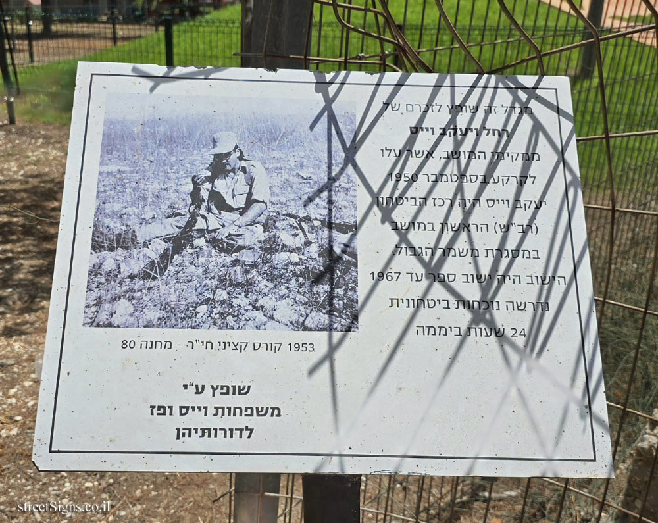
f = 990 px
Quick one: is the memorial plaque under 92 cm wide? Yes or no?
yes

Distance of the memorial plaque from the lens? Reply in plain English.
The scene depth at the memorial plaque is 93.1 cm.

